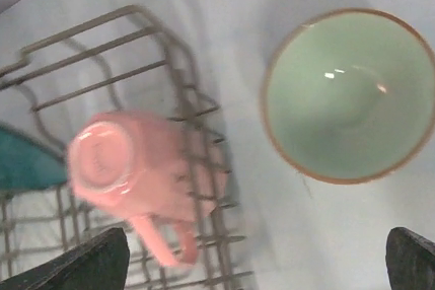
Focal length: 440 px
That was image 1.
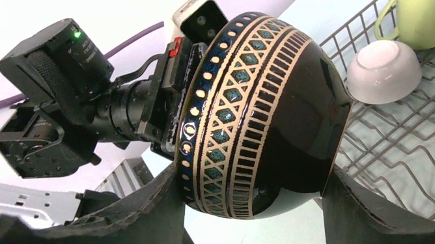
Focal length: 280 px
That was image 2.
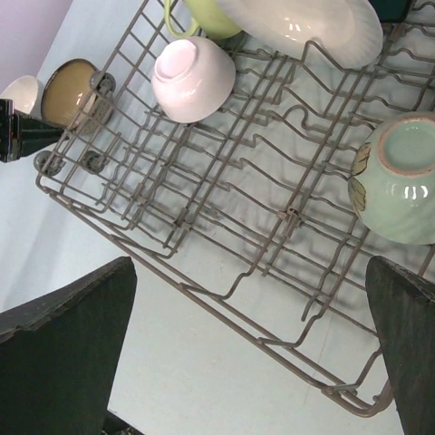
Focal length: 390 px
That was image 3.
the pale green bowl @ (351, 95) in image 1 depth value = 13 inches.
